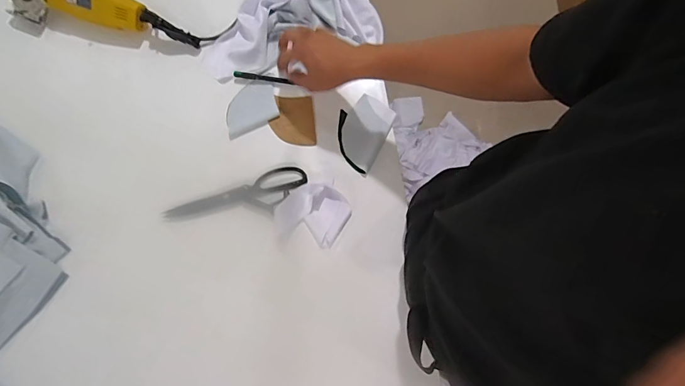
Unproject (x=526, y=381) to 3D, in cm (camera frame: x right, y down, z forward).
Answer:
(11.7, 12.0, 24.2)

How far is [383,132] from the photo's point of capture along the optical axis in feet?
2.058

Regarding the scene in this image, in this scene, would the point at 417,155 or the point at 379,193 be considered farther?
the point at 417,155

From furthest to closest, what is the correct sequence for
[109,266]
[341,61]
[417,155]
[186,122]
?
[417,155], [186,122], [109,266], [341,61]

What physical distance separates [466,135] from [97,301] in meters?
1.300

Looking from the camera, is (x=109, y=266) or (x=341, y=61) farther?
(x=109, y=266)

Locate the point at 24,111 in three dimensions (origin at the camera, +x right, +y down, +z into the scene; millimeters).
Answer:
(-552, -141, 662)

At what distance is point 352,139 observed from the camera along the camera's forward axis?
2.060 ft

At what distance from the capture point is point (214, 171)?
2.018 feet

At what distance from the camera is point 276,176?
610 millimetres

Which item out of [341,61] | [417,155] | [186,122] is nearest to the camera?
[341,61]

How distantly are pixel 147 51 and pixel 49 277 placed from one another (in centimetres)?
40.4

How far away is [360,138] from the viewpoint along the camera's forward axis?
0.627 meters

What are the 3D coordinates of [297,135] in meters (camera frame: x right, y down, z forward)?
(-0.074, -0.094, 0.625)

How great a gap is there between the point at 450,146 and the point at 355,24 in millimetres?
884

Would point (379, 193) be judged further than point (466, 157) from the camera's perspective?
No

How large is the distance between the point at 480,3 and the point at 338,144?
1.841m

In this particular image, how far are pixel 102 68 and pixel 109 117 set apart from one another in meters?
0.100

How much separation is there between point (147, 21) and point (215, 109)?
19.7 cm

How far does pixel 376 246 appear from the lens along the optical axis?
1.920 ft

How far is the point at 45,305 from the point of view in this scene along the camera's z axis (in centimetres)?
56.4

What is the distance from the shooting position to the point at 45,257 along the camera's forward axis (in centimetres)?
57.9

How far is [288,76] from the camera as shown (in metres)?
0.642
